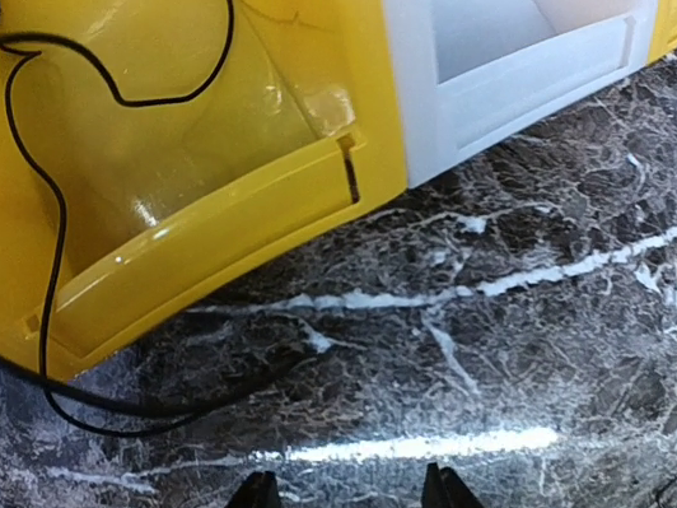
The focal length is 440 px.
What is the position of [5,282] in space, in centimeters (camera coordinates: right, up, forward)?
(-8.8, -0.7, 9.2)

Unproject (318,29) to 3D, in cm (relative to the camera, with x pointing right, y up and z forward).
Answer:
(-0.5, 5.3, 9.4)

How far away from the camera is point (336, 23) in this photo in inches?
3.19

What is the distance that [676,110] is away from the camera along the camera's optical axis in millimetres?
177

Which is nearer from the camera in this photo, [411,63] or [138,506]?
[411,63]

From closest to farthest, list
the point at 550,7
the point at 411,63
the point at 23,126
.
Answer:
the point at 411,63, the point at 23,126, the point at 550,7

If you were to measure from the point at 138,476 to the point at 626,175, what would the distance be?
0.797 feet

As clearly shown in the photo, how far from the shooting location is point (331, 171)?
0.108 metres

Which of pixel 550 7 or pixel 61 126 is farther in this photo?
pixel 550 7

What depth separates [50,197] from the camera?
0.133 m

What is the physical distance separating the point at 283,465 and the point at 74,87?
0.162m

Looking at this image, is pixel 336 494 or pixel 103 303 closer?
pixel 103 303

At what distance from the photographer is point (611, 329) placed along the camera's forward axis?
0.543 feet

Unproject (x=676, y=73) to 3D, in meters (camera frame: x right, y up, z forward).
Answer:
(0.188, 0.102, 0.179)

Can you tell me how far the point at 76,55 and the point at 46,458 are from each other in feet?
0.521

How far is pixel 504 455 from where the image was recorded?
6.19 inches

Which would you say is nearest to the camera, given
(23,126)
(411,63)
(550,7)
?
(411,63)

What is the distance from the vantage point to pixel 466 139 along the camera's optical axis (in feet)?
0.392

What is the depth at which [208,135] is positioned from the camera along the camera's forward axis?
143mm

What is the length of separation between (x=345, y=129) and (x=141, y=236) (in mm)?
56

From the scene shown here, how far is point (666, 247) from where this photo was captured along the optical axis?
0.172 meters

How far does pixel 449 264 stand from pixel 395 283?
22 mm

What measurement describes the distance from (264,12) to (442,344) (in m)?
0.137
